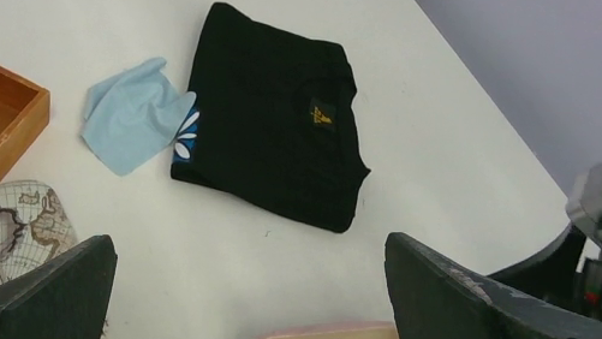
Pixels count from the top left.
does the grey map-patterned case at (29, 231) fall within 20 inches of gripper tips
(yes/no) Yes.
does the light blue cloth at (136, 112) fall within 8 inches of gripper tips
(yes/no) No.
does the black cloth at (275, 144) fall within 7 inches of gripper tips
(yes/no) No.
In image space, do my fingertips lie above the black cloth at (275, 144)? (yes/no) No.
